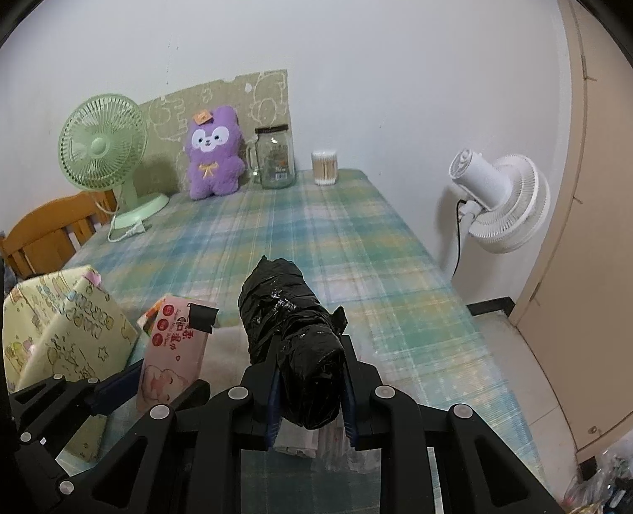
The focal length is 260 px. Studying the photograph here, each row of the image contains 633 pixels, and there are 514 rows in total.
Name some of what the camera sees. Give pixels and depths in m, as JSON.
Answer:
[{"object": "black plastic-bag roll", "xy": [291, 338], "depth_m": 0.100}]

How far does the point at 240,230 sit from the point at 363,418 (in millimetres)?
375

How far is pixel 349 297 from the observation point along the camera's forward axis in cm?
26.1

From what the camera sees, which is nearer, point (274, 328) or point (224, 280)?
point (274, 328)

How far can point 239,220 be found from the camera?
434 millimetres

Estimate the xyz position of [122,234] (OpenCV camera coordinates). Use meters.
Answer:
(-0.430, -0.061, 0.455)

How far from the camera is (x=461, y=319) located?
22.4 cm

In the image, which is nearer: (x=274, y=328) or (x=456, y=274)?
(x=274, y=328)

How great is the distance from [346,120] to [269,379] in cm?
64.9

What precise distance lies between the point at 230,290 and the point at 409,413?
0.835 ft

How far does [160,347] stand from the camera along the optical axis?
0.133 metres

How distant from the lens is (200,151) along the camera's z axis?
507 mm

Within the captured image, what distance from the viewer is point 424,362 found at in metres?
0.190

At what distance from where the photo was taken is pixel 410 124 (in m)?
0.601

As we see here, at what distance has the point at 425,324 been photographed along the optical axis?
8.82 inches

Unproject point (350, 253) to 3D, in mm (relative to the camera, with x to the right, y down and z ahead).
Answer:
(43, -4, 326)

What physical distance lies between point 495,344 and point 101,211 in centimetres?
166.1

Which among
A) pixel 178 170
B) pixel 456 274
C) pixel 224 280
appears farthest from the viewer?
pixel 456 274
